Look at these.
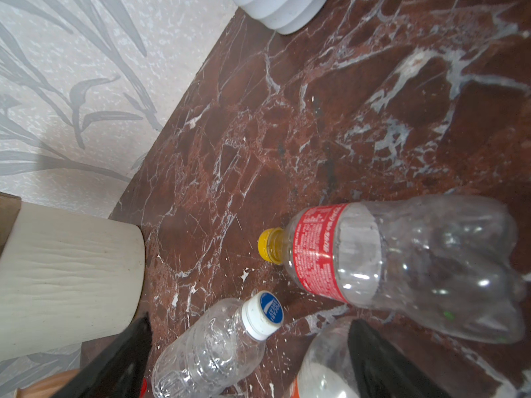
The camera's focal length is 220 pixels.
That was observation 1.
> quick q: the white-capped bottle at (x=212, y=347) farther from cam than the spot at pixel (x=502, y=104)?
Yes.
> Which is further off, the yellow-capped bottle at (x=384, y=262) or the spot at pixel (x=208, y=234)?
I think the spot at pixel (x=208, y=234).
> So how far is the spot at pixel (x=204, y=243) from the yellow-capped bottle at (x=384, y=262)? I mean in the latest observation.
That's roughly 25.0 cm.
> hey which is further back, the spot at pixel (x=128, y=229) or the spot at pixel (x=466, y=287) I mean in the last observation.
The spot at pixel (x=128, y=229) is farther.
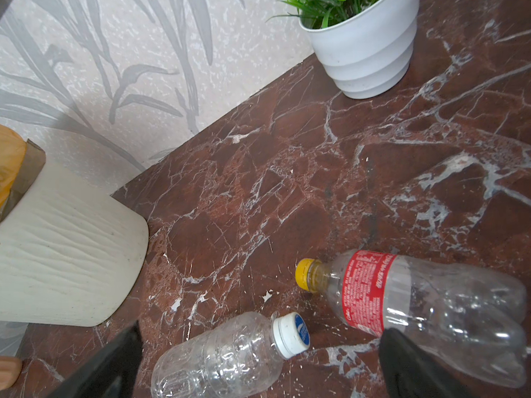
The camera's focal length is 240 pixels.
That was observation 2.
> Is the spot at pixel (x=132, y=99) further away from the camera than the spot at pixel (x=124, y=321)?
Yes.
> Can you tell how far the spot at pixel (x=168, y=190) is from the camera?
52.1 cm or so.
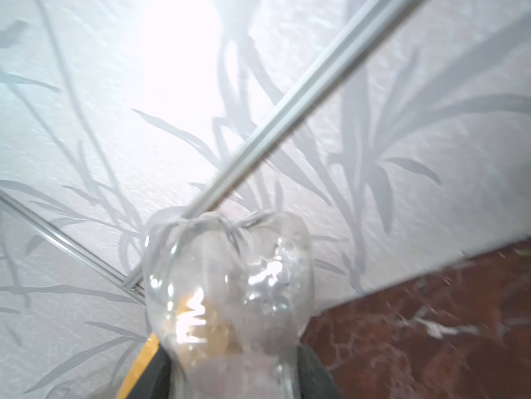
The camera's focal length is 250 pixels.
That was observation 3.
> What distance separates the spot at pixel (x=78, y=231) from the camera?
Approximately 71.5 cm.
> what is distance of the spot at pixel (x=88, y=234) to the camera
Roughly 71.2 cm.
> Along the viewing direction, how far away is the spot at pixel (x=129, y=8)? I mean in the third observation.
Its depth is about 36.7 cm.
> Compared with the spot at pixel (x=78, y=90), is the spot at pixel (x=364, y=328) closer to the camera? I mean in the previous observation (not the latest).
Yes.
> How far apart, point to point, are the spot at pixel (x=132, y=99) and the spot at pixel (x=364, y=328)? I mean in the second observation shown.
Around 58.4 cm.
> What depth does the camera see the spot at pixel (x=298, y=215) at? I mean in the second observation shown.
It's about 31.4 cm away.
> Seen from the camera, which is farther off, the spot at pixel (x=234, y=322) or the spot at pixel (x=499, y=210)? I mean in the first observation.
It's the spot at pixel (x=234, y=322).
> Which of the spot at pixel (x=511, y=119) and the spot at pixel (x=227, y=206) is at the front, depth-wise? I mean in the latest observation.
Should be the spot at pixel (x=511, y=119).
